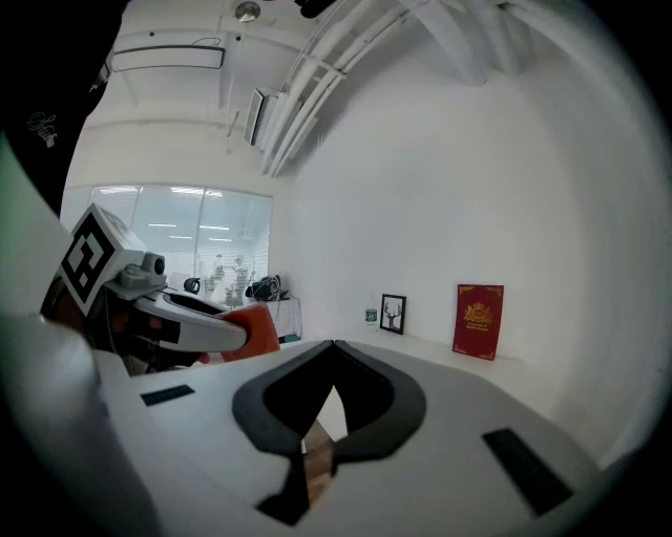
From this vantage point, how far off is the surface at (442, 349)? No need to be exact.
It's about 0.5 m away.
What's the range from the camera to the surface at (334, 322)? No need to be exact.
Estimated at 1.3 m.
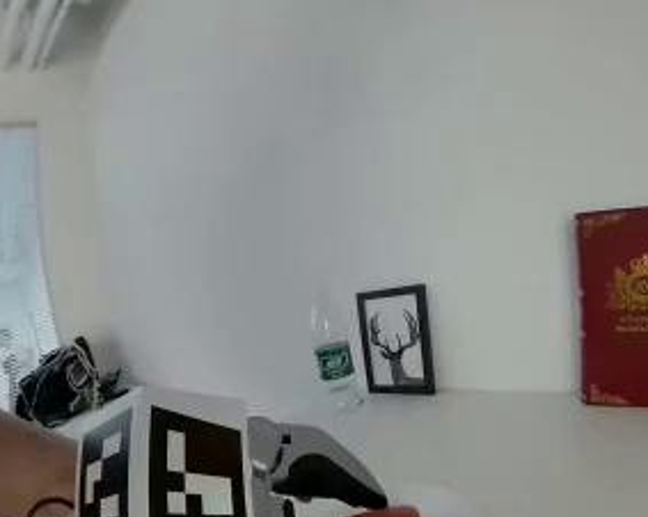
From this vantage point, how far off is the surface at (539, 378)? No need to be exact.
It's about 0.4 m away.
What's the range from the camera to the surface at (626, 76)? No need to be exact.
Estimated at 0.4 m.
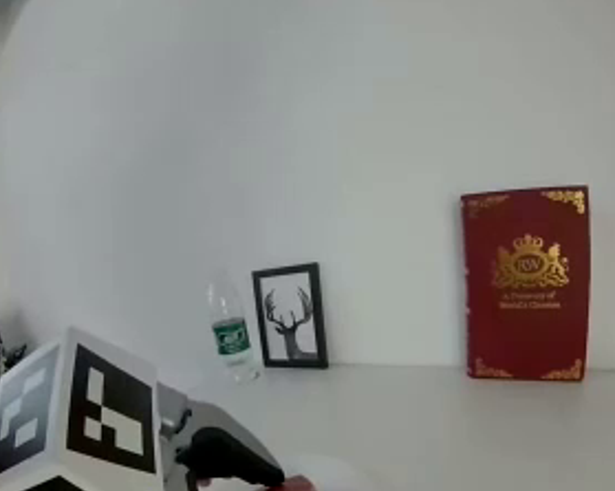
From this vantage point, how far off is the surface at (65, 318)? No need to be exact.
It's about 1.2 m away.
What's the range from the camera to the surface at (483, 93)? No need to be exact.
Estimated at 0.5 m.
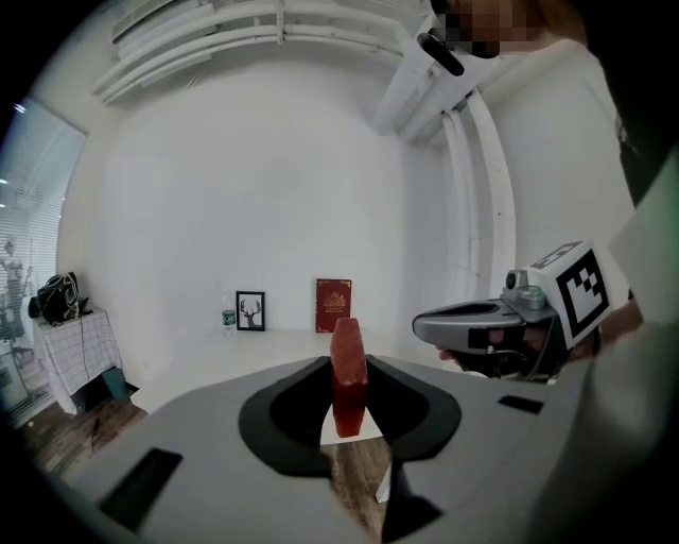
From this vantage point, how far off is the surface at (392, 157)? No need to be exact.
It's about 0.9 m away.
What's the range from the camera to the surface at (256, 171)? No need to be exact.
Estimated at 0.7 m.
